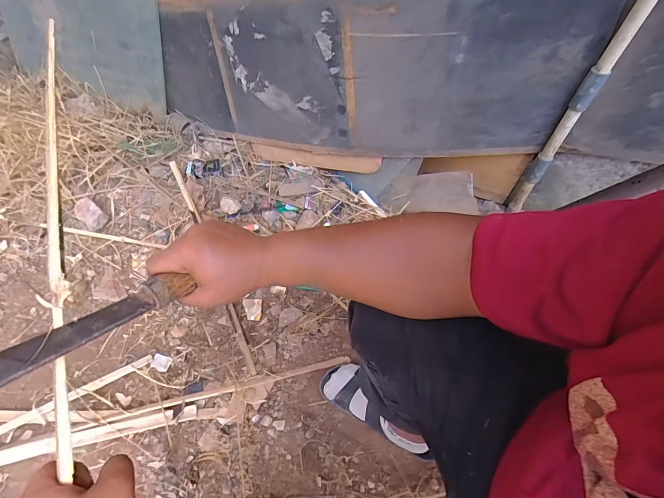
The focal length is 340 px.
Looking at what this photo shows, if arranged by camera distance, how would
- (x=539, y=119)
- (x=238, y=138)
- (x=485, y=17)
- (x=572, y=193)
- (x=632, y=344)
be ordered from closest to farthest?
(x=632, y=344) → (x=485, y=17) → (x=539, y=119) → (x=572, y=193) → (x=238, y=138)

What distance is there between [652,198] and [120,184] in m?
1.233

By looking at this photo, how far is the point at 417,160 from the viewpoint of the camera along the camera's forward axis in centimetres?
94.0

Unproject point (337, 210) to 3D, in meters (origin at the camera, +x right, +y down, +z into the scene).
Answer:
(0.015, -0.115, 1.025)

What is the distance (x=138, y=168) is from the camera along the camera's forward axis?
1086 millimetres

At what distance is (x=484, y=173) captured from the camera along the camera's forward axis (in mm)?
973

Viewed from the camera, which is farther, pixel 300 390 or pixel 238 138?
pixel 238 138

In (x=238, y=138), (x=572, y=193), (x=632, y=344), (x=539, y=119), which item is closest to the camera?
(x=632, y=344)

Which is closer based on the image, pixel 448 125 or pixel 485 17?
pixel 485 17

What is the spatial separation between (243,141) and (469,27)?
719 mm

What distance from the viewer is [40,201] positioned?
1.002 meters

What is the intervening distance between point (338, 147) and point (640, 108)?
69.0 cm

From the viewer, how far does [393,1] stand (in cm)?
71.6

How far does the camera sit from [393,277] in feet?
1.207

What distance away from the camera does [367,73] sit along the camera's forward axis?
0.809 m

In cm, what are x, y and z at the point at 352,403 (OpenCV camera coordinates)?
(4.0, 31.6, 70.0)

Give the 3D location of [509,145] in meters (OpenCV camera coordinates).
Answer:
(0.450, -0.265, 0.884)

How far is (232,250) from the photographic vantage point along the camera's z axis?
0.349 m

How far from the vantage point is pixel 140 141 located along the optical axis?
1138mm

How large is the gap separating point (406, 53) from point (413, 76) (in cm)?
5.1

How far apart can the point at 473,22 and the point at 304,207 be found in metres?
0.594

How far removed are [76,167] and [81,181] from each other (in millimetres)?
54

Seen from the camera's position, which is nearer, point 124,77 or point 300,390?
point 300,390
